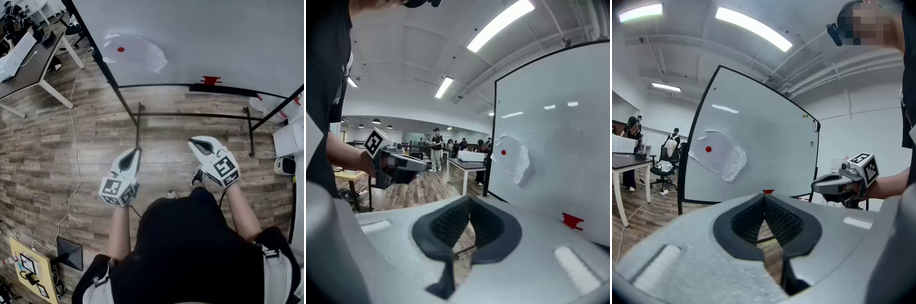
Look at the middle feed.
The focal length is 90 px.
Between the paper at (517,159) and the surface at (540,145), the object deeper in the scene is the paper at (517,159).
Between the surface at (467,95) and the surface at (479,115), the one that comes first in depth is the surface at (467,95).
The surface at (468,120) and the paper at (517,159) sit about 4.75 m from each other.
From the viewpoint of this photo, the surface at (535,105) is 0.32 m away.
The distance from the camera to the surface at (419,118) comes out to 3.78 m.
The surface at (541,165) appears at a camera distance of 0.31 m.
